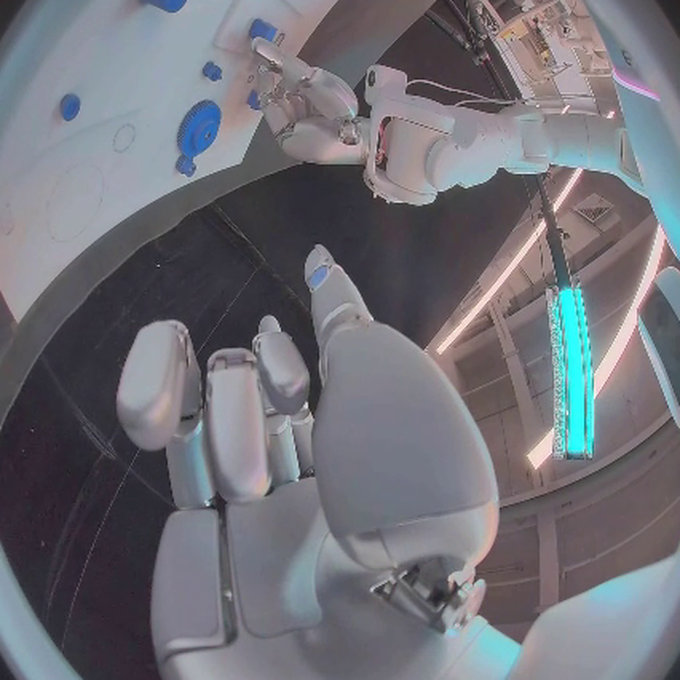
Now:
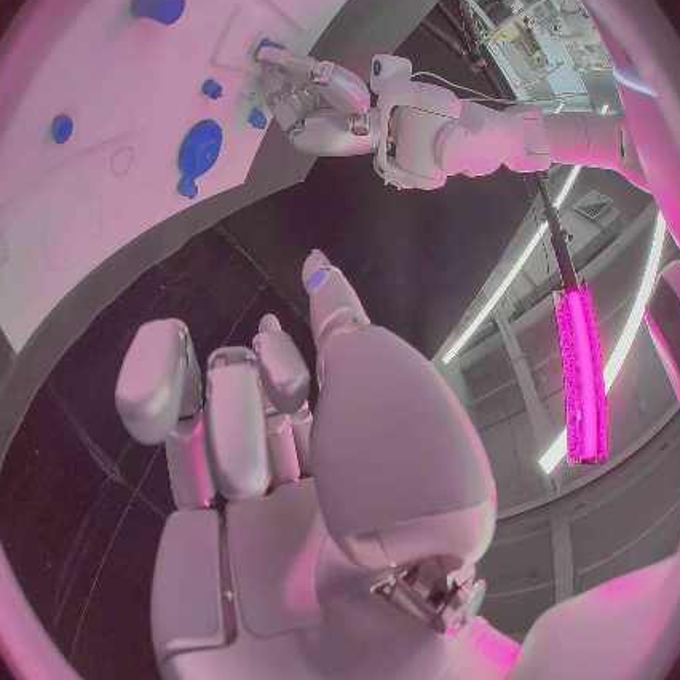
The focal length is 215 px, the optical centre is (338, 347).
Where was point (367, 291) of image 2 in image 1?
[363, 277]
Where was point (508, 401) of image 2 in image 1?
[499, 395]
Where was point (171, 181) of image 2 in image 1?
[170, 158]
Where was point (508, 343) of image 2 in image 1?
[502, 338]
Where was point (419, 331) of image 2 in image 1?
[413, 320]
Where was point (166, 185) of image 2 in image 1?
[165, 163]
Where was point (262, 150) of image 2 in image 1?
[259, 133]
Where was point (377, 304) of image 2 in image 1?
[373, 291]
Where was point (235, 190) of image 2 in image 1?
[232, 170]
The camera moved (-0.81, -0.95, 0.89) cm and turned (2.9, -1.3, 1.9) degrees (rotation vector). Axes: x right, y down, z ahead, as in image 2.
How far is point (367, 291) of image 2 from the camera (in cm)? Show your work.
Same point in image 1: (363, 277)
Lens distortion: too large to triangulate
Estimated depth ≈ 113.9 cm
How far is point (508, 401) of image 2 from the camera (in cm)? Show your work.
Same point in image 1: (499, 395)
Lens distortion: too large to triangulate
Estimated depth ≈ 222.4 cm
